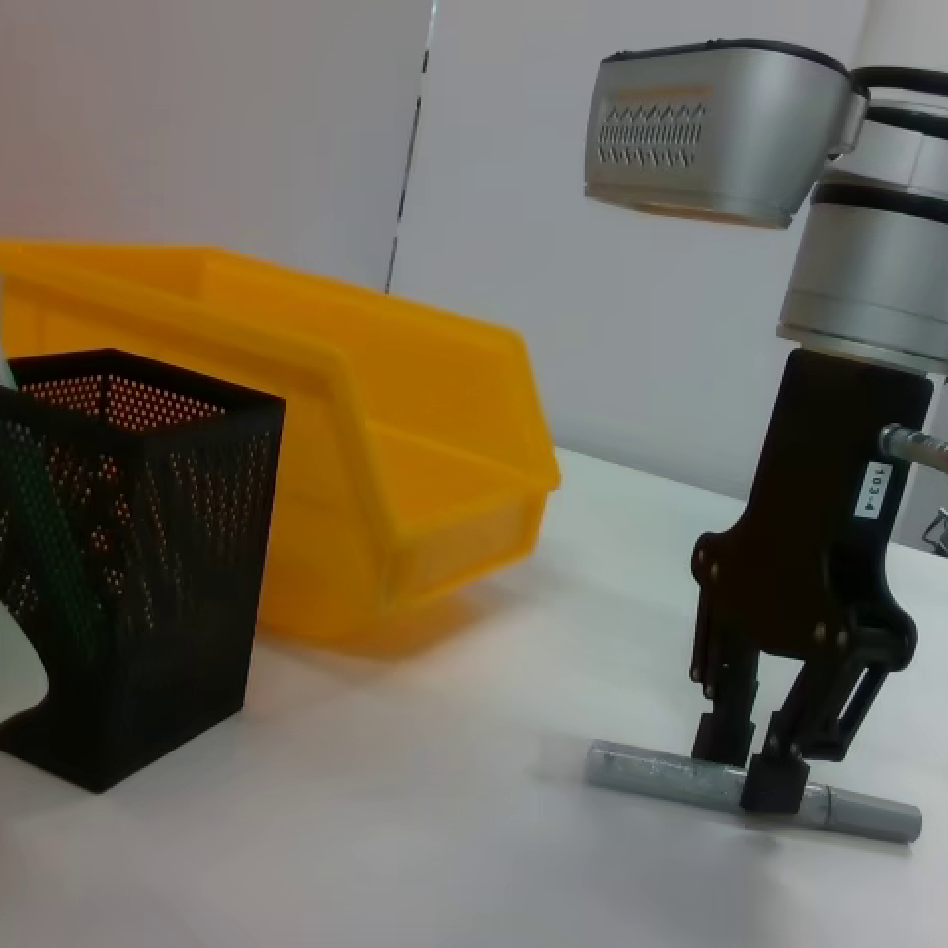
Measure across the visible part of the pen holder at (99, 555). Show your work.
Physical size ~ 13.9 cm
Opposite edges: (58, 777), (118, 353)
Apparent size = sqrt((118 - 58)**2 + (777 - 353)**2) = 428 px
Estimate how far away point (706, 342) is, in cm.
83.9
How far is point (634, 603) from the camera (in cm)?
58.9
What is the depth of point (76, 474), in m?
0.33
